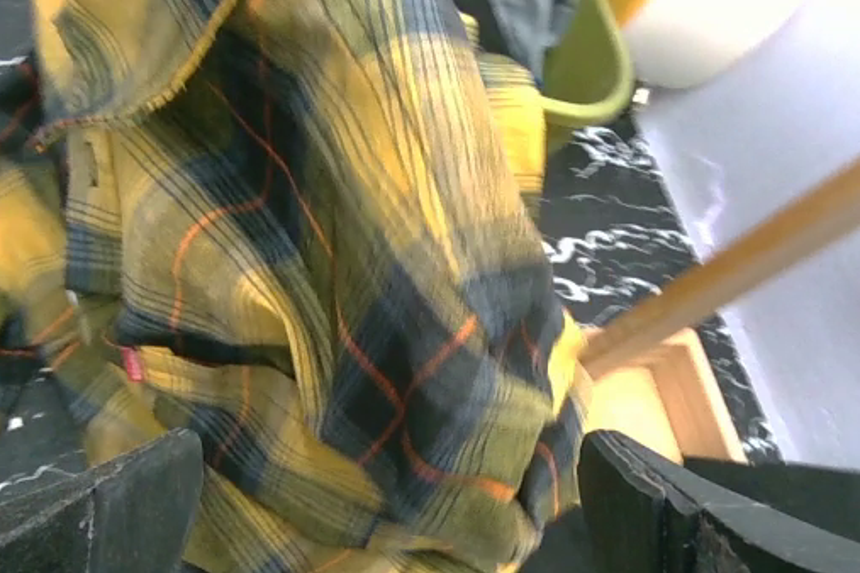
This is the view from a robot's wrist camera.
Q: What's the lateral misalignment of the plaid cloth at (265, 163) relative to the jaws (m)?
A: 0.038 m left or so.
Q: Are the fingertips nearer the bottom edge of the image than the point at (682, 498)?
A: No.
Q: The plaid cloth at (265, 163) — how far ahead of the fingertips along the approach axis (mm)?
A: Approximately 89 mm.
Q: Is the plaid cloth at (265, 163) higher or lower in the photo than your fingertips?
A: In the photo, the plaid cloth at (265, 163) appears higher than the fingertips.
